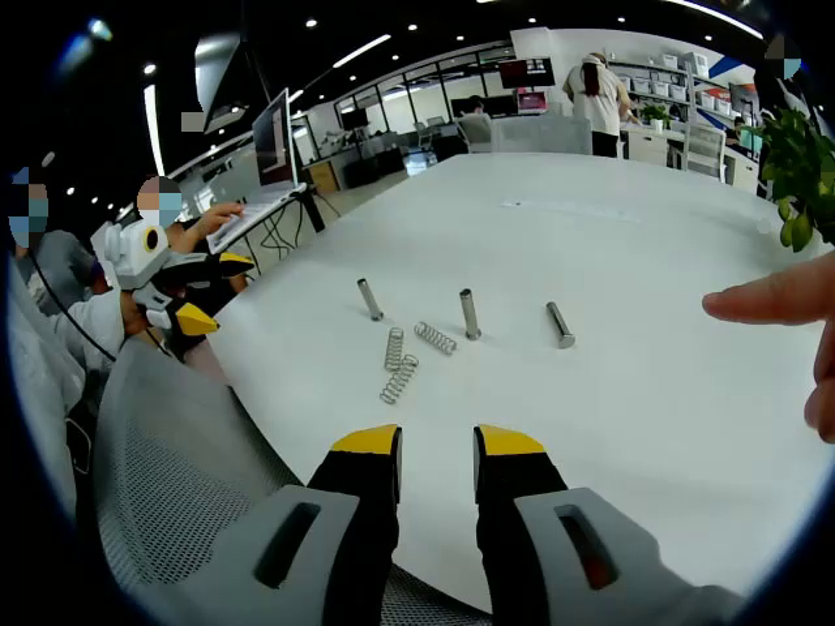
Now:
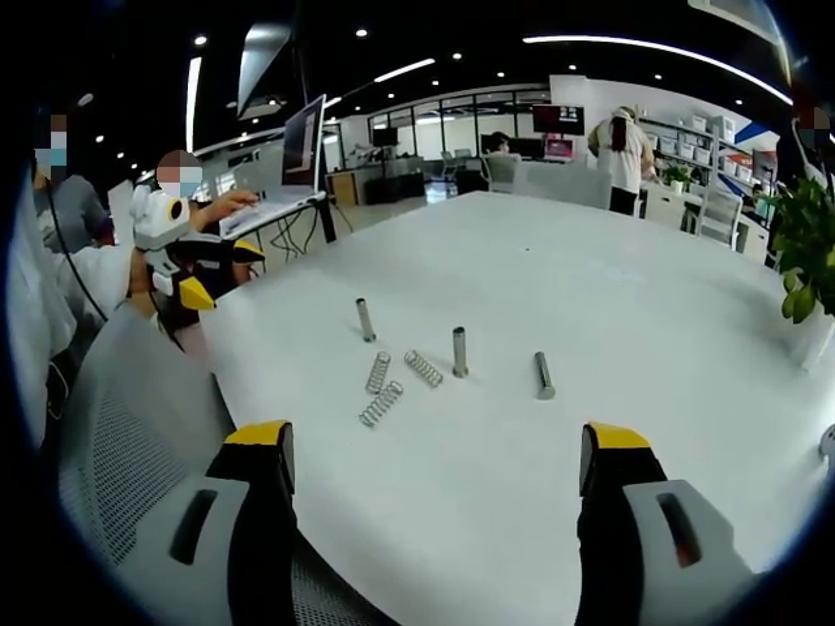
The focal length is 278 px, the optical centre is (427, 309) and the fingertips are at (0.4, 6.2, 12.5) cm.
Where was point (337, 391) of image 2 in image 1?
[354, 376]
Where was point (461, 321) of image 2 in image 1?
[465, 283]
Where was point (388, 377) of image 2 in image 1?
[403, 352]
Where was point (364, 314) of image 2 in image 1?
[368, 294]
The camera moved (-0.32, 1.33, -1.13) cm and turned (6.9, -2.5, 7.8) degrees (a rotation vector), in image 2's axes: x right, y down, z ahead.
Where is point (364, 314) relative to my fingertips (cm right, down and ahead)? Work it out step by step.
Match in image 1: (368, 294)
Lens distortion: too large to triangulate
Estimated depth ≈ 32.4 cm
Right of the camera ≈ -7.5 cm
Down from the camera ≈ 0.7 cm
From the fingertips = (right, down, depth) − fingertips = (-7.5, 0.7, 32.4) − (0.4, 6.2, 12.5) = (-7.9, -5.5, 19.9) cm
Between the fingers? no
